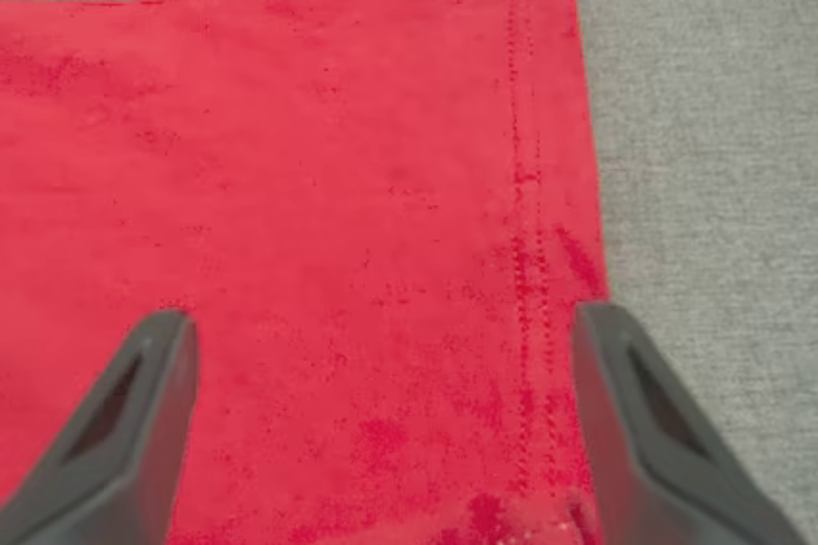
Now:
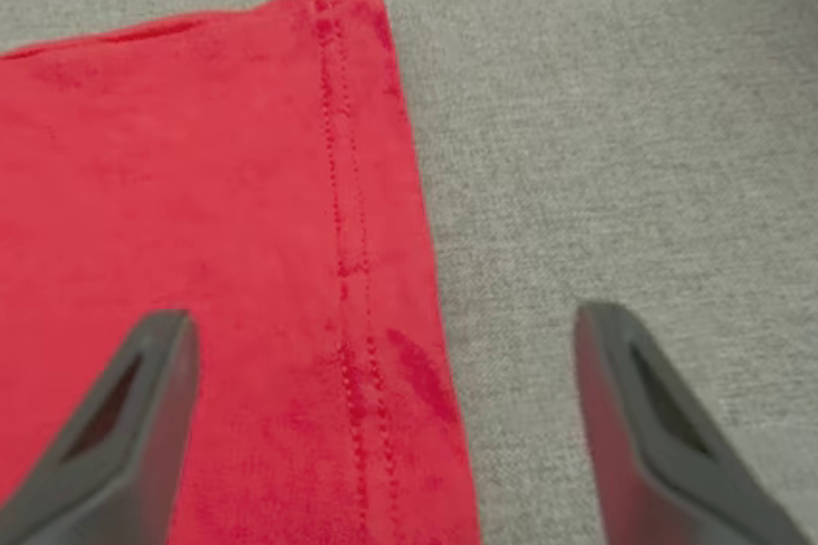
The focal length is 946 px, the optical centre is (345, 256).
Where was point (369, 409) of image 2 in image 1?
[534, 287]
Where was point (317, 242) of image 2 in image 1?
[498, 156]
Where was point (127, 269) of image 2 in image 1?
[339, 167]
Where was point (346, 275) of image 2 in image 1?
[521, 183]
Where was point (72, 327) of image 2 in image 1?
[294, 208]
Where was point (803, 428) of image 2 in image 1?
out of view
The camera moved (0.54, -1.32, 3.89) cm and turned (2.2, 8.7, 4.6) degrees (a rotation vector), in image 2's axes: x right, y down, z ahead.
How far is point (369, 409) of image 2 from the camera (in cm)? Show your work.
In image 1: (534, 287)
Lens distortion: small
Corrected for the turn = (534, 287) rotated by (-2.2, -8.7, -4.6) degrees = (392, 313)
Parallax in y = 313 - 409 = -96 px
Pixels from centre = 313 - 256 = 57 px
Depth = (focal length × move down - pixels from centre × move ahead) / parallax = (946 × (-1.32) - 57 × 3.89) / (-96) = (-1248.72 - 221.73) / (-96) = -1470.45 / (-96) = 15.3 cm
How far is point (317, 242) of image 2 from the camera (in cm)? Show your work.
In image 1: (498, 156)
Lens distortion: small
Corrected for the turn = (498, 156) rotated by (-2.2, -8.7, -4.6) degrees = (346, 188)
Parallax in y = 188 - 242 = -54 px
Pixels from centre = 188 - 256 = -68 px
Depth = (focal length × move down - pixels from centre × move ahead) / parallax = (946 × (-1.32) - (-68) × 3.89) / (-54) = (-1248.72 - (-264.52)) / (-54) = -984.2 / (-54) = 18.2 cm
